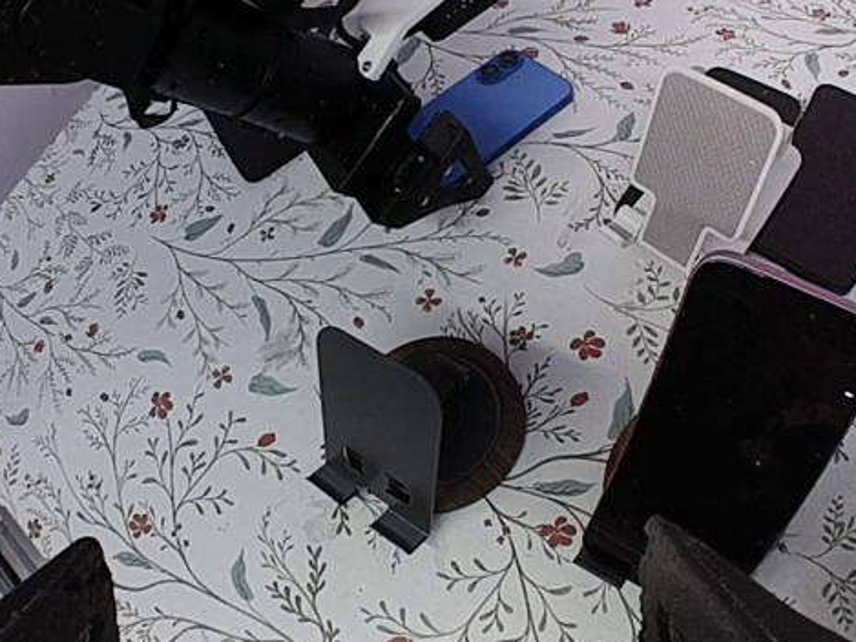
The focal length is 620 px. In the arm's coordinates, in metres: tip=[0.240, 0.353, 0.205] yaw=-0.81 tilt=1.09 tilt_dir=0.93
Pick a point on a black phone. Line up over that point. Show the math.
Black phone: at (771, 362)
Spot straight below the gripper: (516, 609)
Gap right in the image ~ 0.103 m
Gap up in the image ~ 0.056 m
Image right, in the arm's axes = (cos(yaw), sin(yaw)) = (cos(-0.81), sin(-0.81)) = (0.689, -0.724)
Image up, in the arm's axes = (-sin(yaw), cos(yaw)) = (0.724, 0.689)
Move = gap right * image right + gap up * image up = 0.103 * (0.689, -0.724) + 0.056 * (0.724, 0.689) = (0.112, -0.036) m
Goal = tip + move = (0.240, 0.353) + (0.112, -0.036) = (0.352, 0.317) m
Length of the move = sqrt(0.112**2 + (-0.036)**2) = 0.118 m
Lined up to begin with (within 0.02 m)? 0.118 >= 0.02, so no
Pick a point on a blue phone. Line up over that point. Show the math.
Blue phone: at (502, 101)
Spot straight below the gripper: (516, 609)
Gap right in the image ~ 0.034 m (as if seen from straight overhead; perspective puts the point's pixel left of the landing spot)
Gap up in the image ~ 0.306 m
Image right, in the arm's axes = (cos(yaw), sin(yaw)) = (cos(-0.81), sin(-0.81)) = (0.689, -0.724)
Image up, in the arm's axes = (-sin(yaw), cos(yaw)) = (0.724, 0.689)
Move = gap right * image right + gap up * image up = 0.034 * (0.689, -0.724) + 0.306 * (0.724, 0.689) = (0.245, 0.186) m
Goal = tip + move = (0.240, 0.353) + (0.245, 0.186) = (0.485, 0.539) m
Length of the move = sqrt(0.245**2 + 0.186**2) = 0.308 m
Lined up to begin with (within 0.02 m)? 0.308 >= 0.02, so no
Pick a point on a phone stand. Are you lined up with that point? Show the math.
Phone stand: at (422, 420)
Spot straight below the gripper: (516, 609)
Gap right in the image ~ -0.022 m
Gap up in the image ~ 0.073 m
Image right, in the arm's axes = (cos(yaw), sin(yaw)) = (cos(-0.81), sin(-0.81)) = (0.689, -0.724)
Image up, in the arm's axes = (-sin(yaw), cos(yaw)) = (0.724, 0.689)
Move = gap right * image right + gap up * image up = -0.022 * (0.689, -0.724) + 0.073 * (0.724, 0.689) = (0.038, 0.066) m
Goal = tip + move = (0.240, 0.353) + (0.038, 0.066) = (0.278, 0.419) m
Length of the move = sqrt(0.038**2 + 0.066**2) = 0.076 m
Lined up (within 0.02 m)? 0.076 >= 0.02, so no
